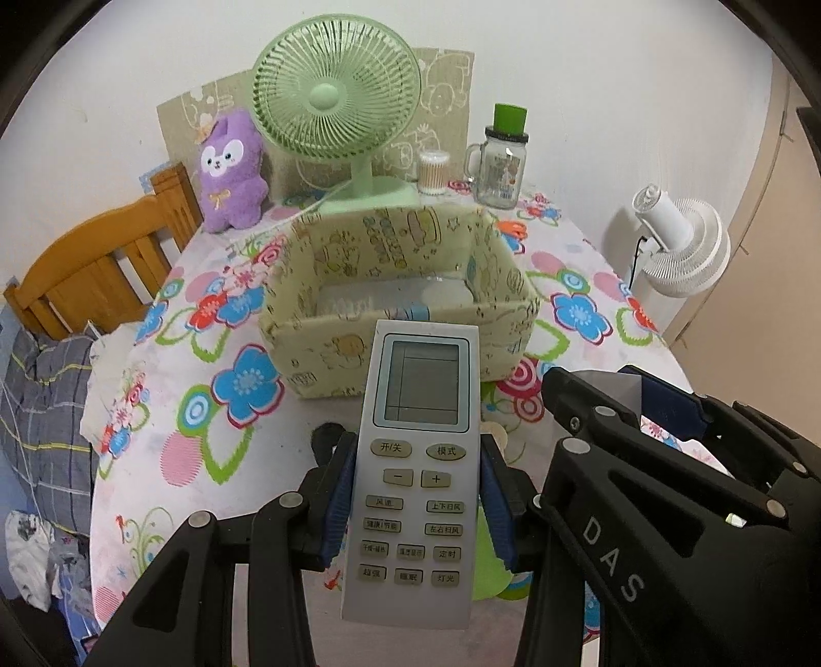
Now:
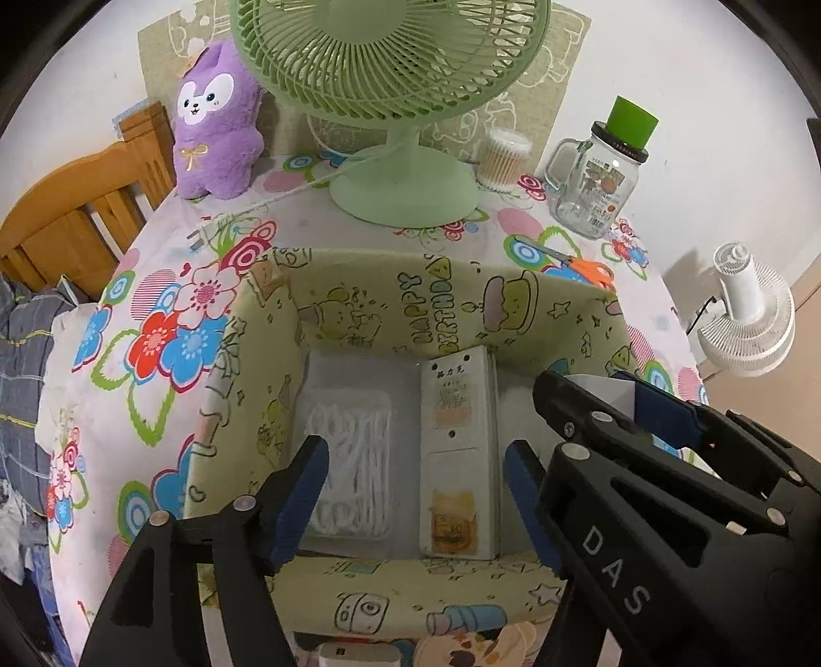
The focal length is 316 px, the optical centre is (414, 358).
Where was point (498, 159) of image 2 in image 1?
[428, 171]
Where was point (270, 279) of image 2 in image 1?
[300, 228]
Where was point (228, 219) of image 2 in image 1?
[252, 237]
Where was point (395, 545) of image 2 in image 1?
hidden
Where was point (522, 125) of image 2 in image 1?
[444, 145]
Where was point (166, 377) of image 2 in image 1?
[222, 323]
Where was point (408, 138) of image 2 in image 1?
[365, 167]
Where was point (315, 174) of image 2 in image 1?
[306, 205]
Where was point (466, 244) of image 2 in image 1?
hidden
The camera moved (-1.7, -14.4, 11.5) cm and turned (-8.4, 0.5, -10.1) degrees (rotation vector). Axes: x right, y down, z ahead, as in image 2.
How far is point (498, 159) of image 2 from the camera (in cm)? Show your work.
In image 1: (428, 171)
Lens distortion: too large to triangulate
Depth ≈ 31.6 cm
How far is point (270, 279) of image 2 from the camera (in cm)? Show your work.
In image 1: (300, 228)
Lens distortion: too large to triangulate
Depth ≈ 13.8 cm
